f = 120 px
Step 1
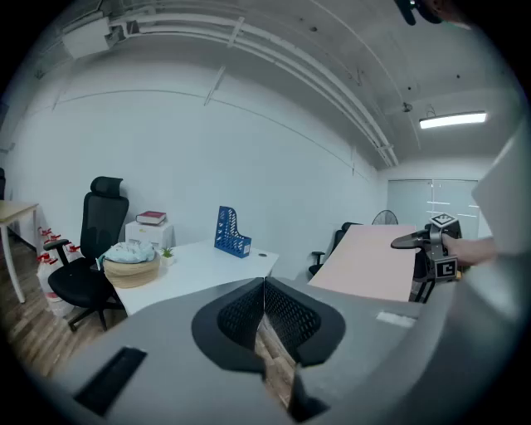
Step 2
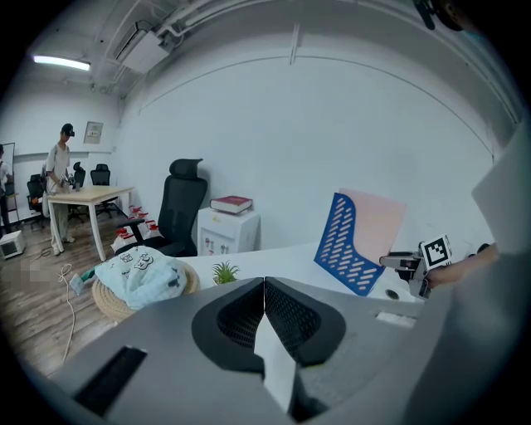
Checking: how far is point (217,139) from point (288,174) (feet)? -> 2.2
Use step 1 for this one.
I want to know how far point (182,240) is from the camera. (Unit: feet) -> 3.5
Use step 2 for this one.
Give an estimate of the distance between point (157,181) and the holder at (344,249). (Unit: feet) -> 6.5
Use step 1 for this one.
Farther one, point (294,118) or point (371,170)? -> point (371,170)
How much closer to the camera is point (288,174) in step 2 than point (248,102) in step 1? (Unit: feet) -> 1.2
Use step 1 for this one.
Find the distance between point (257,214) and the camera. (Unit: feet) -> 4.4
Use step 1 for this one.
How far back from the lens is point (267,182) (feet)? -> 4.5
